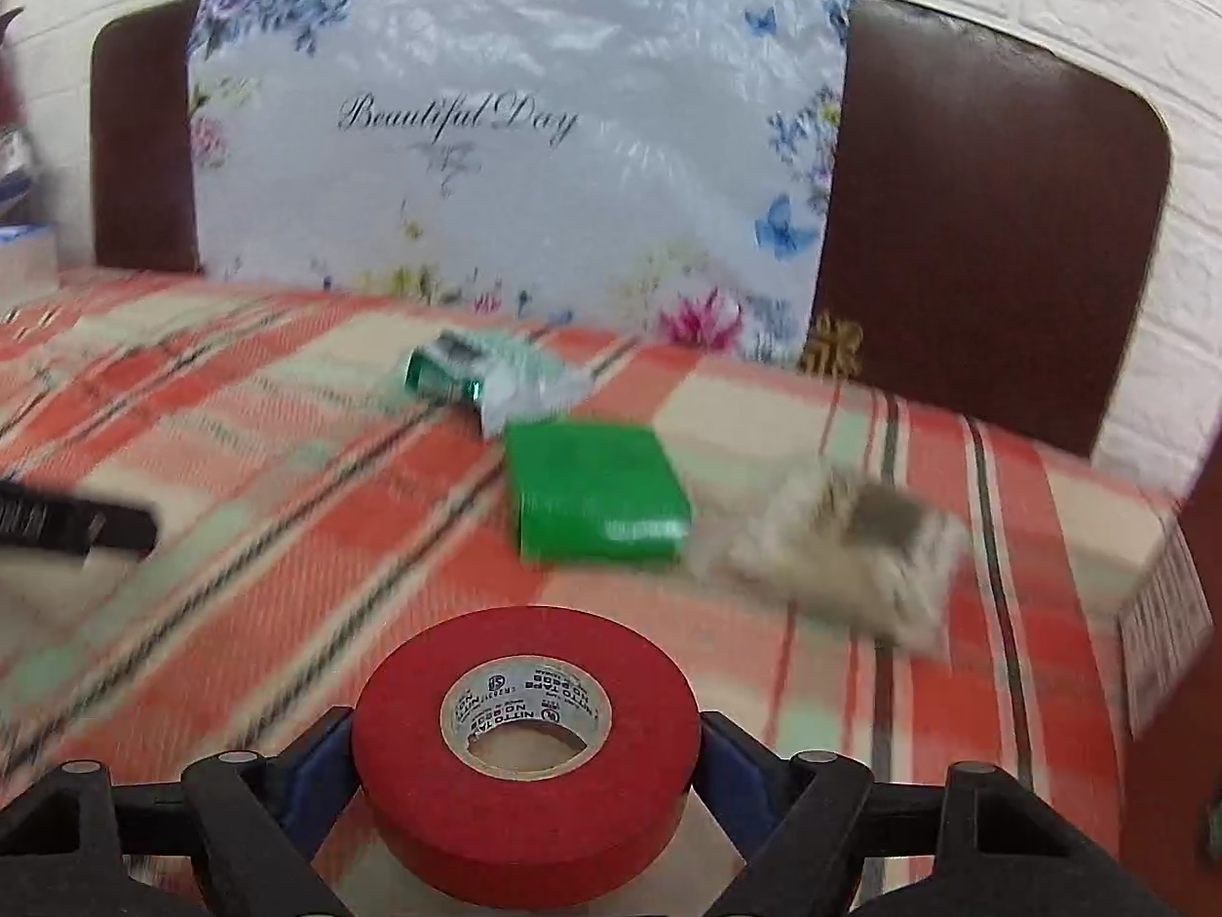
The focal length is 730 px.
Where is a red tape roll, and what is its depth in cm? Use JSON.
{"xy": [517, 847], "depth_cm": 10.1}
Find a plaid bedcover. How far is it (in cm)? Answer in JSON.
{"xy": [218, 617], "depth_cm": 19.4}
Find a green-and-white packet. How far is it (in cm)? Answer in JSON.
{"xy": [488, 374], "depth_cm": 29.0}
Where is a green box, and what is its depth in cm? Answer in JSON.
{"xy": [595, 491], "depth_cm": 23.1}
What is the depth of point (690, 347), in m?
0.415
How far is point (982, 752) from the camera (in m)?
0.170
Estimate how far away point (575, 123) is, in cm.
36.8
